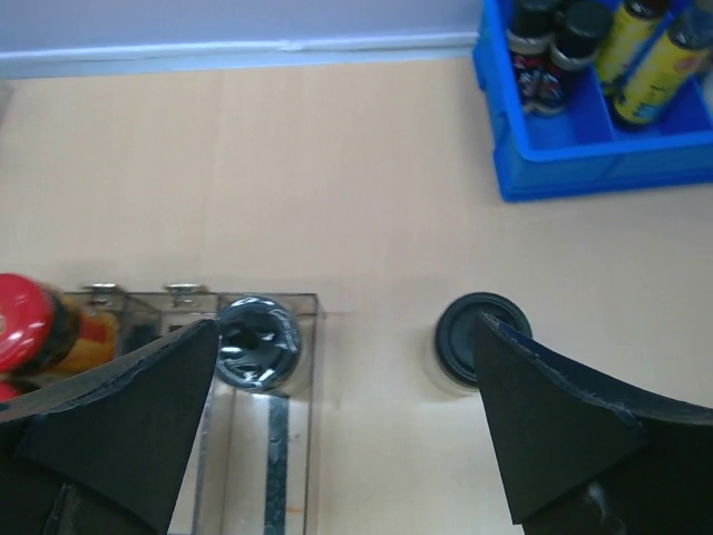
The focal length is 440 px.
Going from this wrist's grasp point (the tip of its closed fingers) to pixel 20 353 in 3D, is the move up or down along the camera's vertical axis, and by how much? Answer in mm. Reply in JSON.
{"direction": "down", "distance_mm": 32}

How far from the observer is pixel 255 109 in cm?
47.8

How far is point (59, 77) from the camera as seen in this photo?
0.515 m

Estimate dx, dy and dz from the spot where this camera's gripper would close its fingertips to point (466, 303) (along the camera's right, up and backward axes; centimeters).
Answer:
(7.5, -0.2, -13.8)

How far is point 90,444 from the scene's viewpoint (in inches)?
3.17

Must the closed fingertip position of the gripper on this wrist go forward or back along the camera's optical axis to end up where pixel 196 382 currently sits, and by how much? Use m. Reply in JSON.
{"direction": "back", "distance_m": 0.018}

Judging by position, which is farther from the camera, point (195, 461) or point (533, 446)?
point (195, 461)

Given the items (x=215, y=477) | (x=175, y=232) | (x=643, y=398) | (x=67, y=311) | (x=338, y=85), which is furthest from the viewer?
(x=338, y=85)

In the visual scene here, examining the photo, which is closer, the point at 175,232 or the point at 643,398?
the point at 643,398

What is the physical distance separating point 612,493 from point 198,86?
0.537m

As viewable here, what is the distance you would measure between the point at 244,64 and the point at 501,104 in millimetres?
299

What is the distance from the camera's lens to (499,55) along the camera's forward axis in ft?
1.242

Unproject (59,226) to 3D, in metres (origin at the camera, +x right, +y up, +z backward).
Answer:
(-0.307, 0.045, -0.448)

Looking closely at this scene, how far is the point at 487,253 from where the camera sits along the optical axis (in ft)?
1.346

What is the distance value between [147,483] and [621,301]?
1.327 ft

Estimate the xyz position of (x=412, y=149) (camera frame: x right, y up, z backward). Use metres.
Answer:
(0.055, 0.123, -0.450)

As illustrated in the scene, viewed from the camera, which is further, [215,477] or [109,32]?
[109,32]

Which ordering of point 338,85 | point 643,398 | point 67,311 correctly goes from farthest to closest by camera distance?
point 338,85 > point 67,311 > point 643,398

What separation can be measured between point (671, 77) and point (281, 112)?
0.364 metres

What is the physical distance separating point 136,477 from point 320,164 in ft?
1.269

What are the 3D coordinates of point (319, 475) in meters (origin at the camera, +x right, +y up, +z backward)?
(-0.033, -0.168, -0.361)

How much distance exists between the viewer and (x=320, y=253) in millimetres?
420

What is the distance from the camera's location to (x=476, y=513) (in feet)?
1.132

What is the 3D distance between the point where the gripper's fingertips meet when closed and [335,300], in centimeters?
25.7

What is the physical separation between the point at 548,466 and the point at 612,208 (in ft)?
1.304

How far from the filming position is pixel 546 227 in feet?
1.361

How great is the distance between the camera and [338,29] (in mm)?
488
